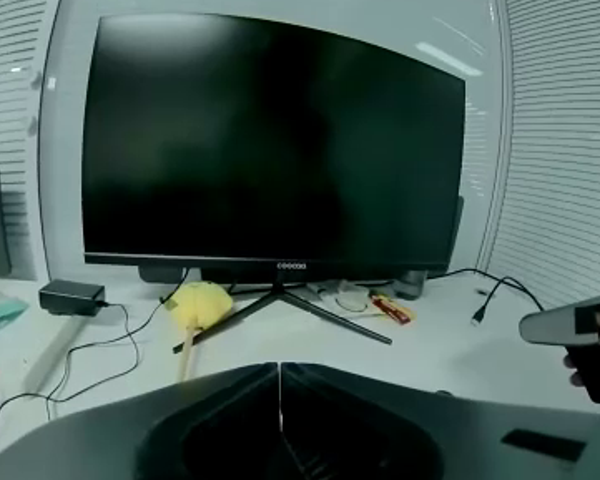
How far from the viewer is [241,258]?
13.47 inches

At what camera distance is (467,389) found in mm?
285

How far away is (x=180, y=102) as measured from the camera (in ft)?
0.91

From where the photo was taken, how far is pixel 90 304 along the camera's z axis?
0.27m

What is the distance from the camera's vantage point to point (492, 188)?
74.4cm

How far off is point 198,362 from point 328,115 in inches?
14.80

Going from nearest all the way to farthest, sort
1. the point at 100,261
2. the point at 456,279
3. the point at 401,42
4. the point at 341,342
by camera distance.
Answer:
the point at 100,261 → the point at 341,342 → the point at 401,42 → the point at 456,279

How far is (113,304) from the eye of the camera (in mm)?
360

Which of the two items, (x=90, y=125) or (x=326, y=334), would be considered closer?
(x=90, y=125)

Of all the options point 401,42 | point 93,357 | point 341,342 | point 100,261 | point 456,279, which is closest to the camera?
point 93,357

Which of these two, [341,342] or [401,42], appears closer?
[341,342]

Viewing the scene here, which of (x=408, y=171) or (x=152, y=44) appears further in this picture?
(x=408, y=171)

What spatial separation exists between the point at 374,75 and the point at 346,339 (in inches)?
16.12

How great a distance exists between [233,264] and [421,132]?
1.185 ft

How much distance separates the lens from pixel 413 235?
1.337 feet

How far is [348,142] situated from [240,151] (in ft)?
0.50

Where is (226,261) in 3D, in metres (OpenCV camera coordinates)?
(-0.102, 0.030, 0.337)

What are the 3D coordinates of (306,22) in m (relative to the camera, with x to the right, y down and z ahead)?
(0.022, -0.467, 0.439)

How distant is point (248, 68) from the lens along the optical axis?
0.29 m

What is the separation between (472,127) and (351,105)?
0.57m

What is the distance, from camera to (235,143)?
307 millimetres

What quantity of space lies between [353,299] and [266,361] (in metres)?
0.21

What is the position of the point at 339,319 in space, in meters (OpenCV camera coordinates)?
(0.069, 0.136, 0.415)
